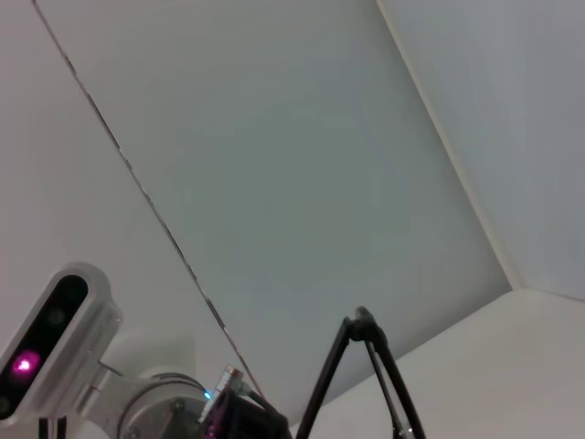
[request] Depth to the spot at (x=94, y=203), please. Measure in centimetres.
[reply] Close to 63.5 centimetres.
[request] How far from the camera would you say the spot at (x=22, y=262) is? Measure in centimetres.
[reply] The camera is 62.2 centimetres from the spot at (x=22, y=262).
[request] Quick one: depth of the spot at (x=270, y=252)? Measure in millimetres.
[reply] The camera is 694 millimetres from the spot at (x=270, y=252).
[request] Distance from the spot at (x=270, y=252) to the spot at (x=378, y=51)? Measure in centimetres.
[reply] approx 29.3 centimetres
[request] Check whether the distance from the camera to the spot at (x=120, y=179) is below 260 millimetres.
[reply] no
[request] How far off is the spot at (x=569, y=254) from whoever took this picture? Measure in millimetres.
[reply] Maybe 653 millimetres.
